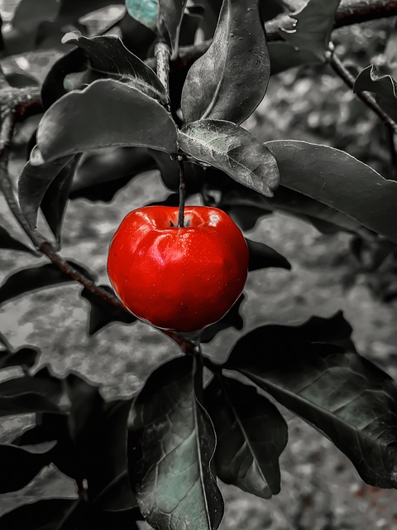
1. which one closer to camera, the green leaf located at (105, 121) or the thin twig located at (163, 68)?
The green leaf
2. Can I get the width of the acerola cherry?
23 millimeters
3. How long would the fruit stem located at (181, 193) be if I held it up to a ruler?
12 millimeters
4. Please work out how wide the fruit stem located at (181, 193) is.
1 millimeter
